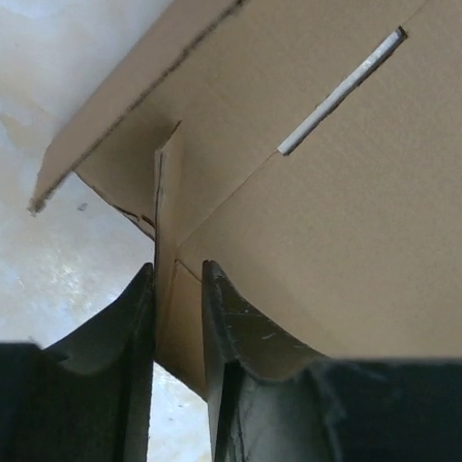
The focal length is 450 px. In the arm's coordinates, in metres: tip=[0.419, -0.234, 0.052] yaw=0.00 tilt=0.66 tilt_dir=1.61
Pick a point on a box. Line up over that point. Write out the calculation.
Box: pixel (410, 237)
Going straight down, the gripper lands at: (184, 246)
Gap right in the picture ~ 0.093 m
Gap up in the picture ~ 0.003 m
Picture right, in the arm's axes = (cos(yaw), sin(yaw)) = (cos(0.00), sin(0.00)) = (1.000, 0.000)
Picture up, in the arm's axes = (-sin(yaw), cos(yaw)) = (0.000, 1.000)
Move = gap right * picture right + gap up * picture up = 0.093 * (1.000, 0.000) + 0.003 * (0.000, 1.000) = (0.093, 0.003) m
Target = tip + move = (0.419, -0.234) + (0.093, 0.003) = (0.512, -0.231) m
Length of the move = sqrt(0.093**2 + 0.003**2) = 0.093 m
Lined up to begin with (within 0.02 m)? 0.093 >= 0.02, so no
